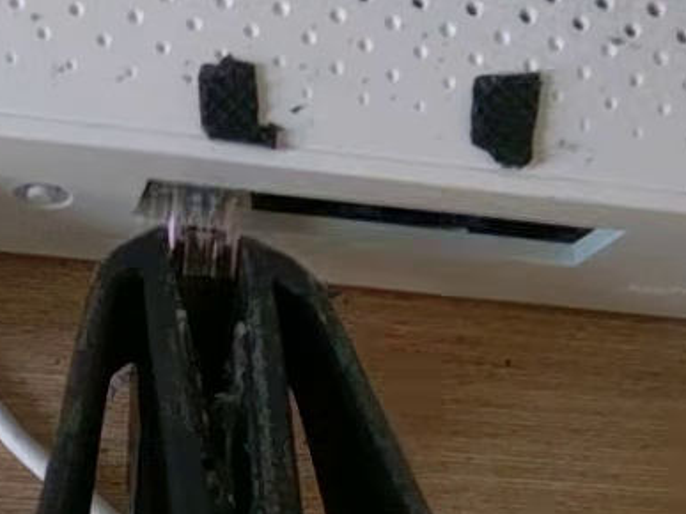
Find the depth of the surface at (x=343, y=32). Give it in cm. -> 12.8cm
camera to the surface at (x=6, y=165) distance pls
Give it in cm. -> 12.0cm
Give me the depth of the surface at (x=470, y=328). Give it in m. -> 0.163m
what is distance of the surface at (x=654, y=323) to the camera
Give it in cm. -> 17.2cm
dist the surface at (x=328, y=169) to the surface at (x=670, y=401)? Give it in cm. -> 7.0cm
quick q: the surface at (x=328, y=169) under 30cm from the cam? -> yep
